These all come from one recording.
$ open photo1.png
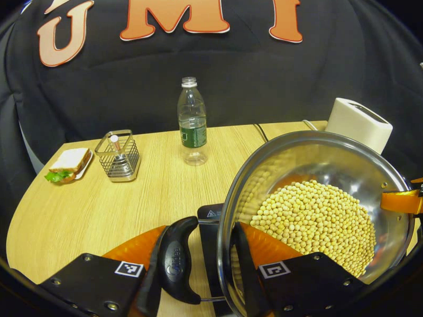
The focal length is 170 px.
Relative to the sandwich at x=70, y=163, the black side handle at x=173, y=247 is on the right in the image.
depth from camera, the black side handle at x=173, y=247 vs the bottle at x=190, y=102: closer
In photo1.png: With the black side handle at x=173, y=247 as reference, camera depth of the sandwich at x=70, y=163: farther.
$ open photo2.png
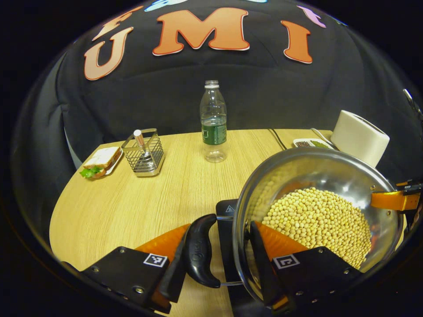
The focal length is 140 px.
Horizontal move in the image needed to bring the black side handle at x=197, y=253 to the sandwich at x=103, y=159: left.
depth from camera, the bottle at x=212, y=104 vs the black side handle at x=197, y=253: farther
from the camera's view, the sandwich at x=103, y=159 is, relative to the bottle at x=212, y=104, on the left.
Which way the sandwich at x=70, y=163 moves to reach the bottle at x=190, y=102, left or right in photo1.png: right.
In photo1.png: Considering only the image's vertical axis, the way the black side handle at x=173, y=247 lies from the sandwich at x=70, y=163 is down.
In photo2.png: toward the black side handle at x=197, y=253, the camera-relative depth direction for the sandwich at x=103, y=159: closer
